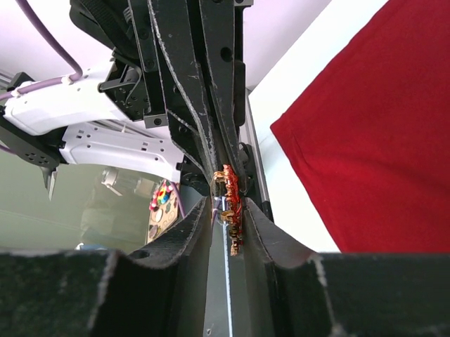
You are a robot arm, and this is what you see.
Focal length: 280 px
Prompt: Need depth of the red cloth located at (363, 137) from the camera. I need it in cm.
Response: The estimated depth of the red cloth located at (363, 137) from the camera is 36.4cm.

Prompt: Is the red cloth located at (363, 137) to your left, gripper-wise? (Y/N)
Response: N

